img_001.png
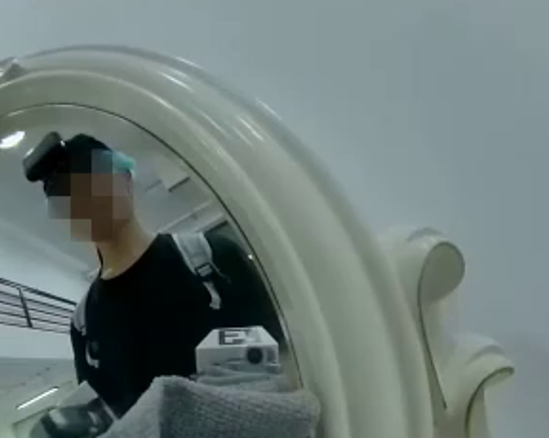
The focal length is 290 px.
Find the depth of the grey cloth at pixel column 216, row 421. The camera is separated from the grey cloth at pixel column 216, row 421 by 8 centimetres.
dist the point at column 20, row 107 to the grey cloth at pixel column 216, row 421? Going straight from the point at column 20, row 107 to the grey cloth at pixel column 216, row 421 covers 32 centimetres.
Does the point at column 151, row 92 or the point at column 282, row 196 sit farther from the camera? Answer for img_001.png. Checking the point at column 151, row 92 against the point at column 282, row 196, the farther from the camera turns out to be the point at column 151, row 92.
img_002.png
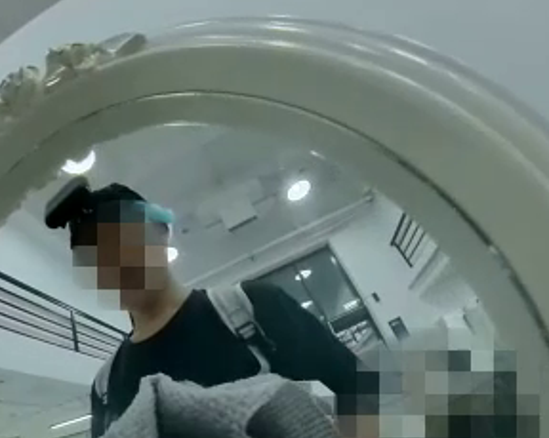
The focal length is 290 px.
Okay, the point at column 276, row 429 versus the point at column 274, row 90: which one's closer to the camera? Comparing the point at column 276, row 429 and the point at column 274, row 90, the smaller distance from the camera belongs to the point at column 276, row 429.
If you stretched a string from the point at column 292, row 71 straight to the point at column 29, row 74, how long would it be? Straight-line distance, the point at column 292, row 71 to the point at column 29, row 74: 23 centimetres.
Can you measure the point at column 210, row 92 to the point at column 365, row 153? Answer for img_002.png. The real-world distance between the point at column 210, row 92 and the point at column 365, row 153 is approximately 11 centimetres.
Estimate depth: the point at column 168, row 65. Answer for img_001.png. Looking through the camera, the point at column 168, row 65 is about 19 centimetres away.
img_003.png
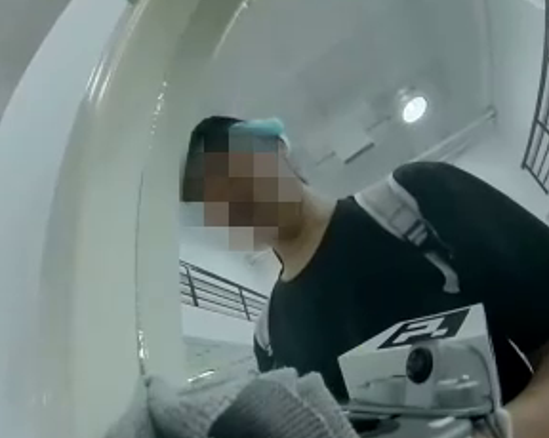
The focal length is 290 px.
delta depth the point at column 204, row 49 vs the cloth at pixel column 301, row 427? The range offset of the point at column 204, row 49 beyond the cloth at pixel column 301, row 427 is 12 centimetres.
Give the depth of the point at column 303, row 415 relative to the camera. The range from the camera to the point at column 303, row 415 is 9 centimetres.
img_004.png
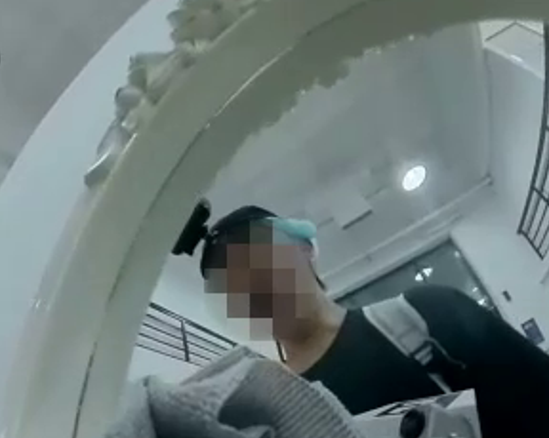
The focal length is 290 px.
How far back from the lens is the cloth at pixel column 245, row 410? Along the camera's viewing axis, the cloth at pixel column 245, row 410 is 9 centimetres out.
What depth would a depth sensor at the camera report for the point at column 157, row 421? Along the camera's viewing axis, the point at column 157, row 421 is 7 centimetres out.
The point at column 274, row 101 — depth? The range from the camera to the point at column 274, row 101 is 20 centimetres.
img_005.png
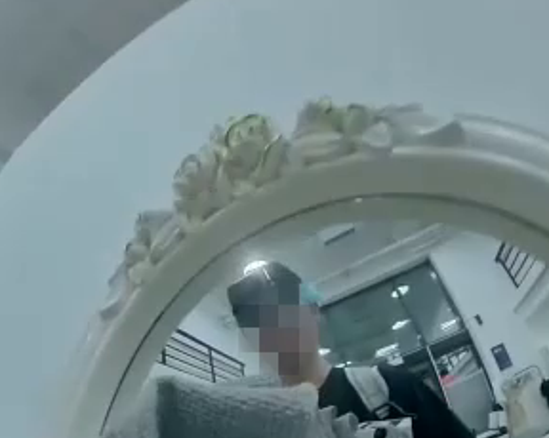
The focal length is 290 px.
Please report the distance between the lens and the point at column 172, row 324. The range from the camera to the point at column 172, row 324 is 23 centimetres.
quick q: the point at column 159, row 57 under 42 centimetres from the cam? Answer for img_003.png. yes
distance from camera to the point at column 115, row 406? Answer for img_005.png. In camera coordinates, the point at column 115, row 406 has a depth of 19 centimetres.
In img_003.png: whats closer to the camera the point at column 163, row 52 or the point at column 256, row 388 Between the point at column 163, row 52 and the point at column 256, row 388, the lens is nearest to the point at column 256, row 388.
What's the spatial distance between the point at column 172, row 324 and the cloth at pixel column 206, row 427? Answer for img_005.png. In the real scene, the point at column 172, row 324 and the cloth at pixel column 206, row 427 are separated by 17 centimetres, point to point.
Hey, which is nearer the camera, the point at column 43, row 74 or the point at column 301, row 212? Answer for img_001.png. Comparing the point at column 43, row 74 and the point at column 301, row 212, the smaller distance from the camera belongs to the point at column 301, row 212.
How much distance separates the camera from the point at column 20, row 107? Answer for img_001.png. The point at column 20, row 107 sits 21 centimetres from the camera.
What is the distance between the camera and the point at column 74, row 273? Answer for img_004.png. From where the picture was taken, the point at column 74, row 273 is about 13 centimetres away.
